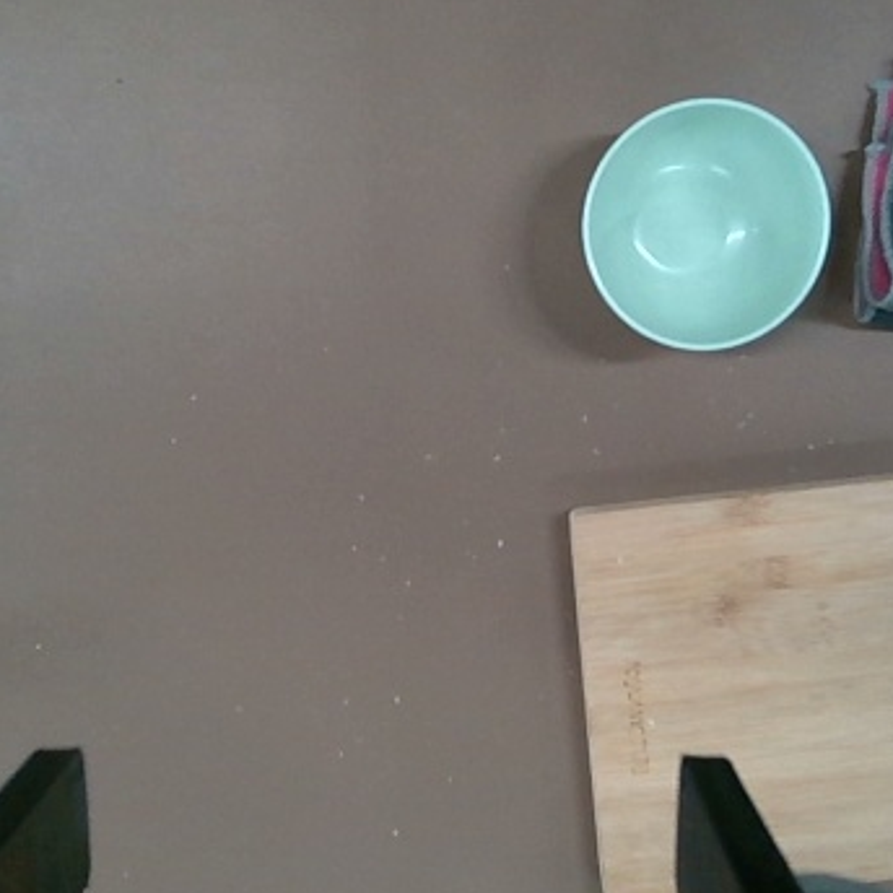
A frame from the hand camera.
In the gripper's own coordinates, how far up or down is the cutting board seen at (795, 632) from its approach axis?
It's 10.6cm down.
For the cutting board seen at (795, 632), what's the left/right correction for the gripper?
That's 20.2cm right.
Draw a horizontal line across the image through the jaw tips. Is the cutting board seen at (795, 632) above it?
Yep.
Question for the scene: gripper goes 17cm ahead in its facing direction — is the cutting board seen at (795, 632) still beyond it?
yep
